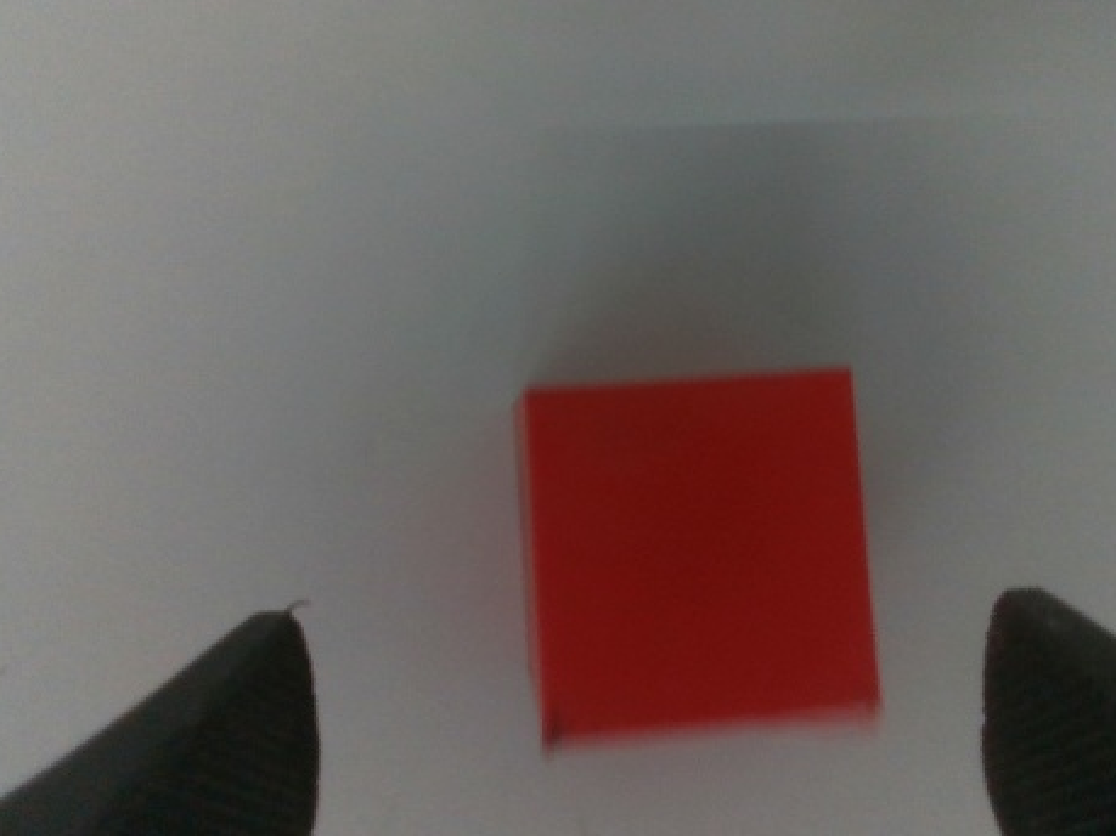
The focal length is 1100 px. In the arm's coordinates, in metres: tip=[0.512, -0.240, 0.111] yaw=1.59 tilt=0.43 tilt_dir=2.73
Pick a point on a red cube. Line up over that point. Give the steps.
Red cube: at (694, 557)
Spot straight below the gripper: (587, 615)
Gap right in the image ≈ 0.016 m
Gap up in the image ≈ 0.008 m
Image right, in the arm's axes = (cos(yaw), sin(yaw)) = (cos(1.59), sin(1.59)) = (-0.019, 1.000)
Image up, in the arm's axes = (-sin(yaw), cos(yaw)) = (-1.000, -0.019)
Move = gap right × image right + gap up × image up = 0.016 × (-0.019, 1.000) + 0.008 × (-1.000, -0.019) = (-0.008, 0.016) m
Goal = tip + move = (0.512, -0.240) + (-0.008, 0.016) = (0.504, -0.224) m
Length of the move = √((-0.008)² + 0.016²) = 0.018 m
Already lined up (within 0.02 m)? 0.018 < 0.02, so yes
